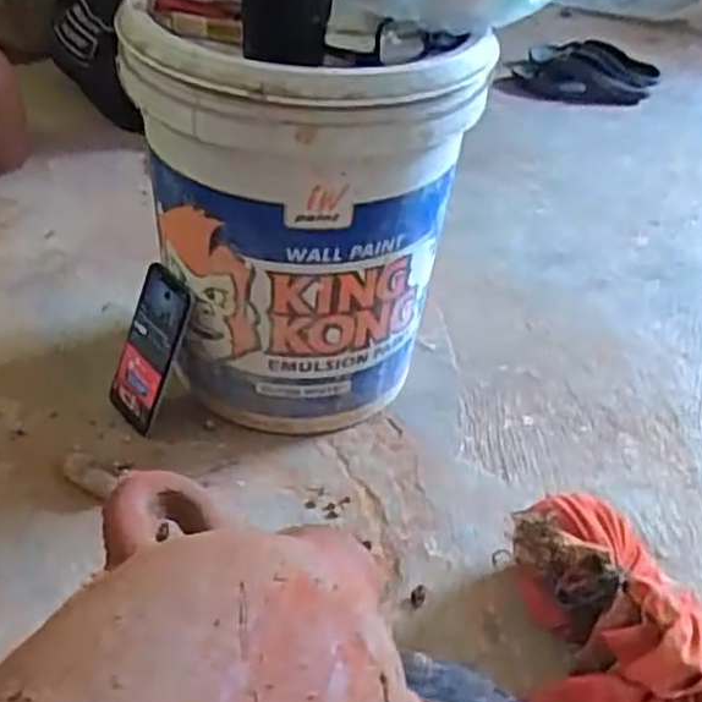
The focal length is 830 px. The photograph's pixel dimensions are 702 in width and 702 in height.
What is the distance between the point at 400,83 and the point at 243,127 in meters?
0.122

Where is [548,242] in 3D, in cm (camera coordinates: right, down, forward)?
(27.1, -14.6, 118.3)

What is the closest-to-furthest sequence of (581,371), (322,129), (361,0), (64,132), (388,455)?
(322,129) < (361,0) < (388,455) < (581,371) < (64,132)

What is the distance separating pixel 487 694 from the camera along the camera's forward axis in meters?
0.549

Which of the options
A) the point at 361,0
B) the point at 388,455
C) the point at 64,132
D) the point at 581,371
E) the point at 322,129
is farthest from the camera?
the point at 64,132

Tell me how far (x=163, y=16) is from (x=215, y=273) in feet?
0.687

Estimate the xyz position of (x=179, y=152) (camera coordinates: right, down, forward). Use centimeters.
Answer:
(-14.3, -16.3, 70.4)

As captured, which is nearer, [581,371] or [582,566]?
[582,566]

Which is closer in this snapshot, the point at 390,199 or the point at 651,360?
the point at 390,199

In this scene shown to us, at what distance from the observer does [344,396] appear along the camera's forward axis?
832 mm

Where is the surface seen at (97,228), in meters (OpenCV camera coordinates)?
(-0.337, -0.161, 1.113)

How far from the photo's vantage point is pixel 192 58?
0.647 metres

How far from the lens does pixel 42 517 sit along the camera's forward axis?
0.733 metres

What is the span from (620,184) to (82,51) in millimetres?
854

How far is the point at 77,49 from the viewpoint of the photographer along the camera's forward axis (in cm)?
133.3

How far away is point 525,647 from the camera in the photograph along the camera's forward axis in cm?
67.4

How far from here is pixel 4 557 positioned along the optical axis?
691mm

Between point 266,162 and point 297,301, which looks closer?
point 266,162

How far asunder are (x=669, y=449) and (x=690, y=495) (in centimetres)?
6.2

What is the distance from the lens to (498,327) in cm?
105.4

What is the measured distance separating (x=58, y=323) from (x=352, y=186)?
0.464m

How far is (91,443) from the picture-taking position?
830 millimetres

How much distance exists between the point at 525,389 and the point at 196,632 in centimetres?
71.2
